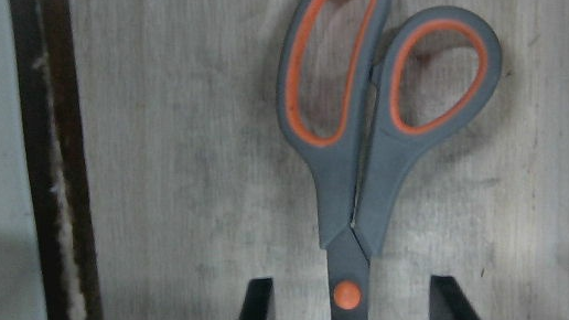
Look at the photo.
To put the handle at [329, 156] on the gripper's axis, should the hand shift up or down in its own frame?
Move up.
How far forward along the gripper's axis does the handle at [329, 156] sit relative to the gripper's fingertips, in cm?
Looks like 3.8 cm.
